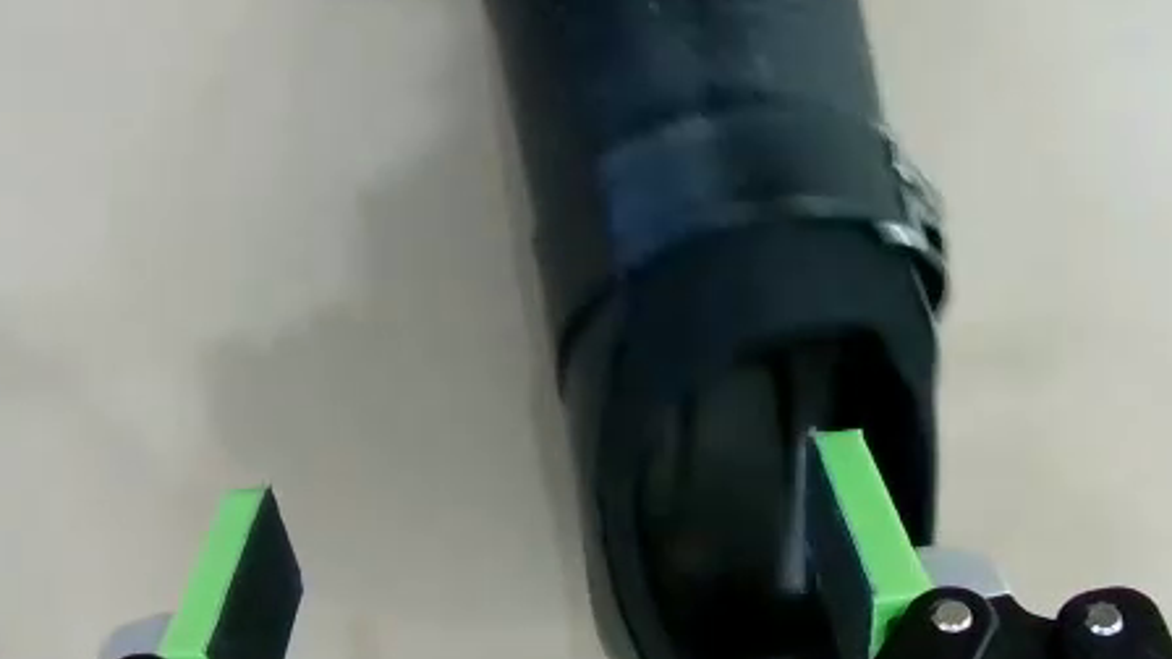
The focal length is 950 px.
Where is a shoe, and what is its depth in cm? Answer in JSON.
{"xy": [694, 69], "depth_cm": 16.0}
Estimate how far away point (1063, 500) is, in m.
0.270
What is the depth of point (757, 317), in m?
0.144
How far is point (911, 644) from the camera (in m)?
0.092
